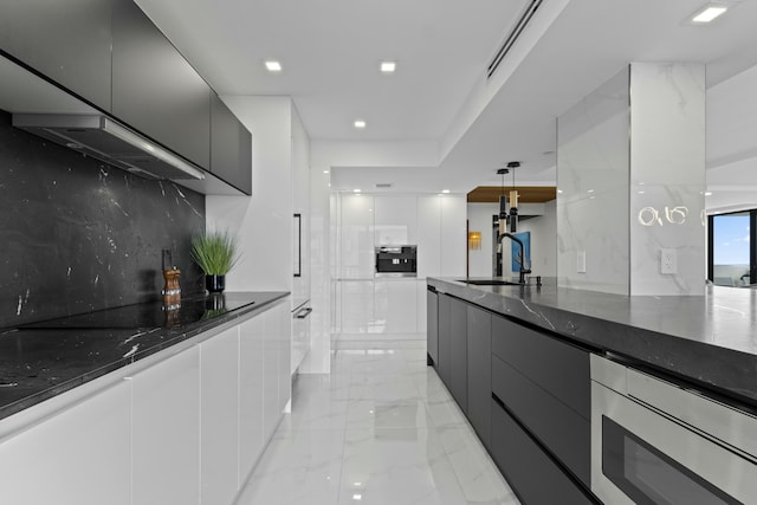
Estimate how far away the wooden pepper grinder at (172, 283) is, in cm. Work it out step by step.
Endpoints: (169, 249), (171, 310)
True size ≈ 31.6 cm
Size in pixels = √((171 − 169)² + (310 − 249)²) = 61 px
Focal length ≈ 440 px
Distance = focal length × true size / size in pixels = 440 × 31.6 / 61 = 227.9 cm
